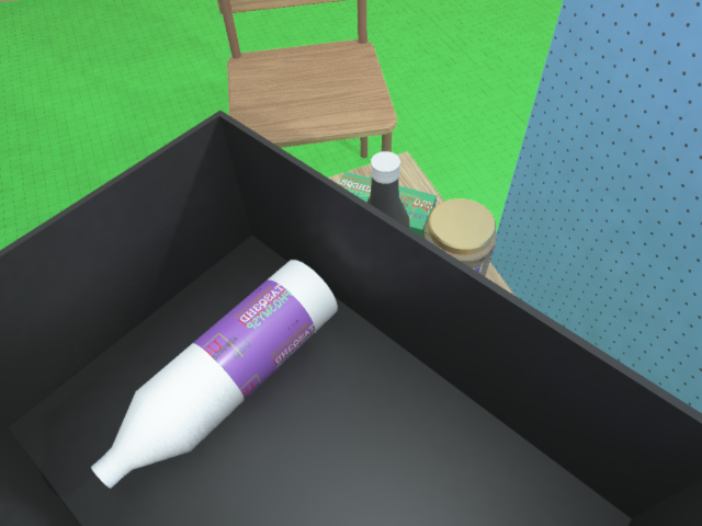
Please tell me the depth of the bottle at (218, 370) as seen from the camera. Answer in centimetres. Somewhere near 59.0 centimetres.
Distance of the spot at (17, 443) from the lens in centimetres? Its depth is about 62.0 centimetres.
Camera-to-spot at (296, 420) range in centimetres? 64.0 centimetres.
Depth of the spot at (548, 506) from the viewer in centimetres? Close to 57.6 centimetres.
